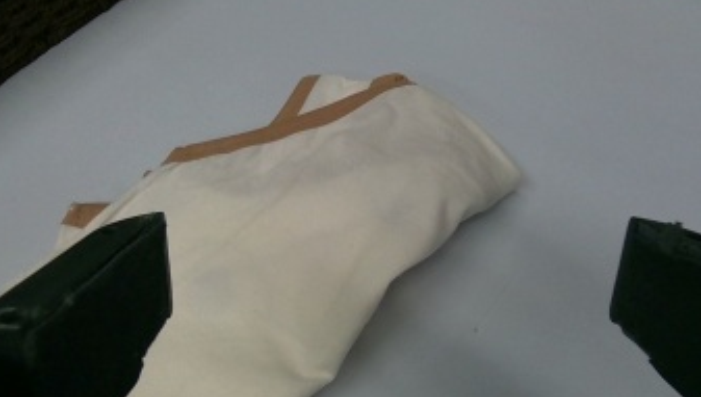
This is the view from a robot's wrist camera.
I want the one farther from the camera, the surface at (130, 19) or the surface at (491, 267).
the surface at (130, 19)
how far the surface at (175, 144) from the surface at (491, 267)
(Unit: centimetres) Round it.
approximately 19 cm
The surface at (452, 339) is how far from the camera? (Unit: centimetres) Round it.
approximately 18 cm
Does the camera see the surface at (175, 144) from a shorter distance than the surface at (660, 287)? Return a boolean.
false
